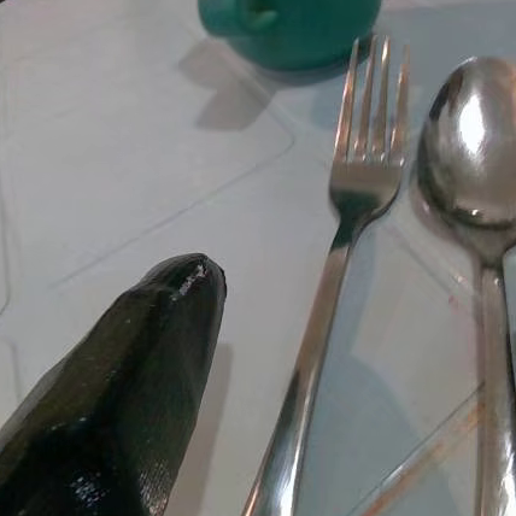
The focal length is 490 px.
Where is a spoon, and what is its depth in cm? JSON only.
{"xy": [486, 165], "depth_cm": 13.0}
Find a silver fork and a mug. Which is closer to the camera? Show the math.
Silver fork: at (365, 177), depth ≈ 15.4 cm
Mug: at (291, 18), depth ≈ 17.6 cm
Compare the depths: 15.4 < 17.6
Closer to the camera: silver fork
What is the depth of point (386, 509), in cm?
9.3
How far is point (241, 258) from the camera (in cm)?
14.3
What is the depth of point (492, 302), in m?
0.117
